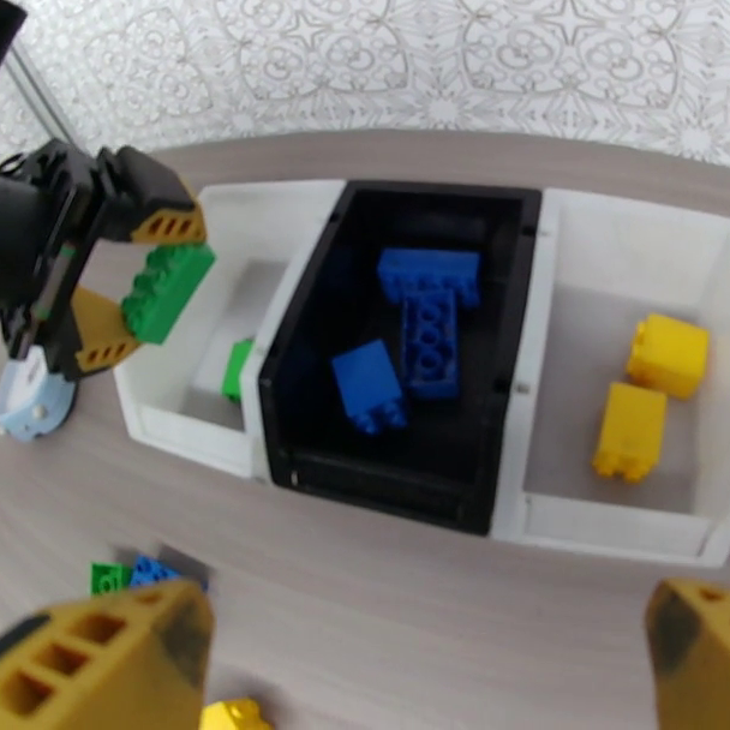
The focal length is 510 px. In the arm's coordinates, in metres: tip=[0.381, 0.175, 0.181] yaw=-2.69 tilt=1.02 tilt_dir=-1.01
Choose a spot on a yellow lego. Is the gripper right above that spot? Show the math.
Yellow lego: pixel (670, 348)
Spot straight below the gripper: (498, 627)
Error right in the image ≈ 0.107 m
Error up in the image ≈ 0.135 m
Image right, in the arm's axes = (cos(yaw), sin(yaw)) = (cos(-2.69), sin(-2.69)) = (-0.900, -0.436)
Image up, in the arm's axes = (-sin(yaw), cos(yaw)) = (0.436, -0.900)
Move = error right × image right + error up × image up = 0.107 × (-0.900, -0.436) + 0.135 × (0.436, -0.900) = (-0.037, -0.168) m
Target = tip + move = (0.381, 0.175) + (-0.037, -0.168) = (0.344, 0.007) m
Length of the move = √((-0.037)² + (-0.168)²) = 0.172 m
Lined up (within 0.02 m)? 0.172 ≥ 0.02, so no
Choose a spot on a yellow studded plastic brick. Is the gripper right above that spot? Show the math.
Yellow studded plastic brick: pixel (235, 713)
Spot straight below the gripper: (498, 627)
Error right in the image ≈ -0.135 m
Error up in the image ≈ -0.059 m
Image right, in the arm's axes = (cos(yaw), sin(yaw)) = (cos(-2.69), sin(-2.69)) = (-0.900, -0.436)
Image up, in the arm's axes = (-sin(yaw), cos(yaw)) = (0.436, -0.900)
Move = error right × image right + error up × image up = -0.135 × (-0.900, -0.436) + (-0.059) × (0.436, -0.900) = (0.096, 0.112) m
Target = tip + move = (0.381, 0.175) + (0.096, 0.112) = (0.477, 0.287) m
Length of the move = √(0.096² + 0.112²) = 0.148 m
Lined up (within 0.02 m)? 0.148 ≥ 0.02, so no
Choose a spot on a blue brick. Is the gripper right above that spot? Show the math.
Blue brick: pixel (366, 378)
Spot straight below the gripper: (498, 627)
Error right in the image ≈ -0.062 m
Error up in the image ≈ 0.133 m
Image right, in the arm's axes = (cos(yaw), sin(yaw)) = (cos(-2.69), sin(-2.69)) = (-0.900, -0.436)
Image up, in the arm's axes = (-sin(yaw), cos(yaw)) = (0.436, -0.900)
Move = error right × image right + error up × image up = -0.062 × (-0.900, -0.436) + 0.133 × (0.436, -0.900) = (0.114, -0.093) m
Target = tip + move = (0.381, 0.175) + (0.114, -0.093) = (0.495, 0.082) m
Length of the move = √(0.114² + (-0.093)²) = 0.147 m
Lined up (within 0.02 m)? 0.147 ≥ 0.02, so no
